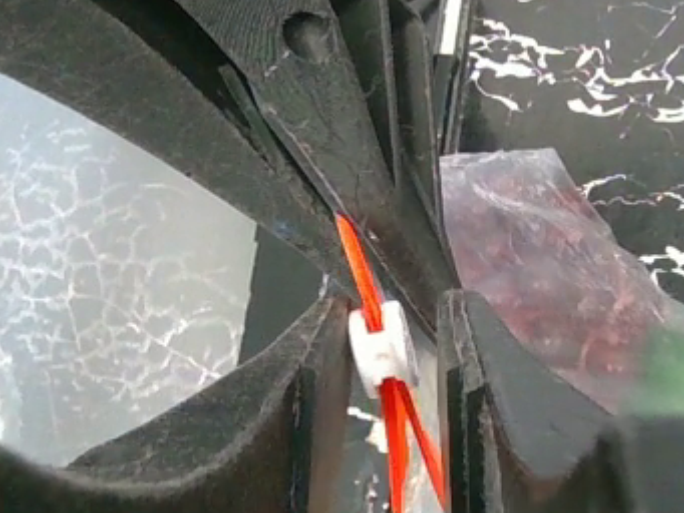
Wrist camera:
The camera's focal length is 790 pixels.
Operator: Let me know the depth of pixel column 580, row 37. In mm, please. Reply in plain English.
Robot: The scene depth at pixel column 580, row 37 is 481 mm.
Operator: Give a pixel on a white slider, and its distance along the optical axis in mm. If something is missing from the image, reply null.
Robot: column 384, row 349, 138 mm
